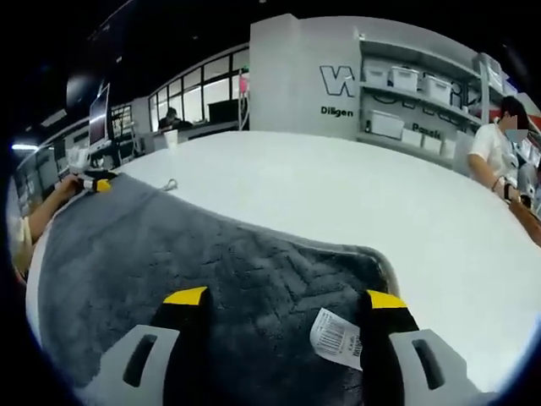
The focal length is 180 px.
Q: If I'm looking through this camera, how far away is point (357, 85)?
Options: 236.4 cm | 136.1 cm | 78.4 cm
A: 136.1 cm
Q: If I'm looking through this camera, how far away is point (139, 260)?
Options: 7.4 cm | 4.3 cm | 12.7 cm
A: 12.7 cm
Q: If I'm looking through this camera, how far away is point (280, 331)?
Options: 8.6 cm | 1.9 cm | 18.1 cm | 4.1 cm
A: 8.6 cm
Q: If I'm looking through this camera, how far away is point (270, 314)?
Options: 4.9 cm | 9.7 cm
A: 9.7 cm
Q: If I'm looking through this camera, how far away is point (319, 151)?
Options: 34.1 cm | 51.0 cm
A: 51.0 cm
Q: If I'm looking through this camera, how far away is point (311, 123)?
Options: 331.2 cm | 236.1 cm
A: 236.1 cm
